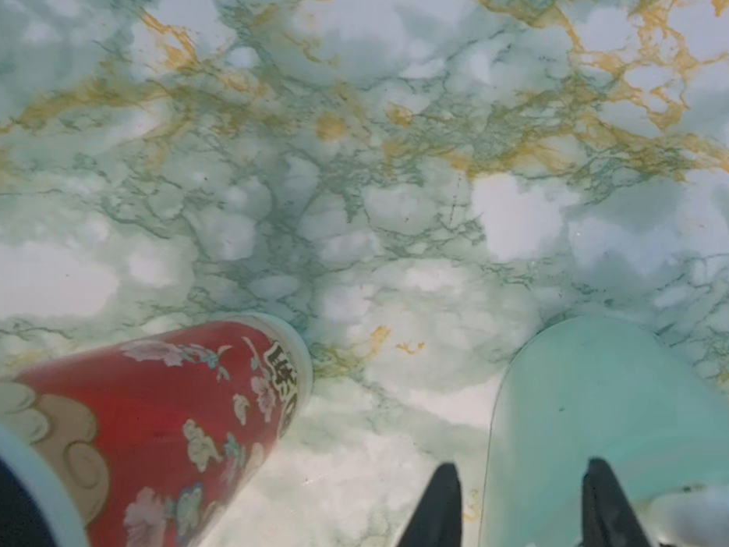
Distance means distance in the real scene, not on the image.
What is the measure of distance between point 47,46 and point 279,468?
222mm

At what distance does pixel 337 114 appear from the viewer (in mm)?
263

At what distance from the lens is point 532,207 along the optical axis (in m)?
0.245

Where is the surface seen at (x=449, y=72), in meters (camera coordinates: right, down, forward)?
(0.042, -0.093, 0.249)

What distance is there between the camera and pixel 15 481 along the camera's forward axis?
119mm

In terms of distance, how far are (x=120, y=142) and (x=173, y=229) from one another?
47 mm

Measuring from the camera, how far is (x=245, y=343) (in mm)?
231

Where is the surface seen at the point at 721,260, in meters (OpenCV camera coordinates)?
(0.176, -0.004, 0.227)

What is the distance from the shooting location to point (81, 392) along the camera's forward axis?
0.155m

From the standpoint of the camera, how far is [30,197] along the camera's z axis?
0.301 meters

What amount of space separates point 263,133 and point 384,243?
78 mm

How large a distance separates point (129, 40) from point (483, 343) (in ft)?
0.730

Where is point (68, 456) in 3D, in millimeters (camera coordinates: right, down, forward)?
(-57, 33, 133)

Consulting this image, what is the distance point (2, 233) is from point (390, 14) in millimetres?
210

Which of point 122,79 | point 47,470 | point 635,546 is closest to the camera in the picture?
point 635,546

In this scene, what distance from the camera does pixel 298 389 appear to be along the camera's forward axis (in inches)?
10.01

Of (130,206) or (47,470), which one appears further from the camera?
(130,206)

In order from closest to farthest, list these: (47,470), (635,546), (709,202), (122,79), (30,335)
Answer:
(635,546), (47,470), (709,202), (122,79), (30,335)

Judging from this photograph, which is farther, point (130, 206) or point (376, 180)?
point (130, 206)

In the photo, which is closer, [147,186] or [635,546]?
[635,546]

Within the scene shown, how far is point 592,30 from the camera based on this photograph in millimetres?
230

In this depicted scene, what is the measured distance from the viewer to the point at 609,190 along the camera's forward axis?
0.773ft
